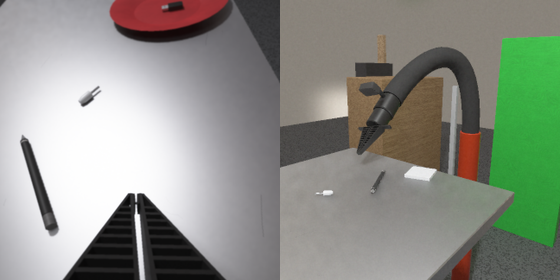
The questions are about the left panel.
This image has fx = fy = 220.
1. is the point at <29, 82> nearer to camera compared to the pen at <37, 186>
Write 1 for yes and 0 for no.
0
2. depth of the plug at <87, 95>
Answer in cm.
31.0
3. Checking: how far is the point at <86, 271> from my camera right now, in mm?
93
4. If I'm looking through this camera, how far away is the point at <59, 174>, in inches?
9.8
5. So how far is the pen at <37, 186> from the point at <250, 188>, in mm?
213
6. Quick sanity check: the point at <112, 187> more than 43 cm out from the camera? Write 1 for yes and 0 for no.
0
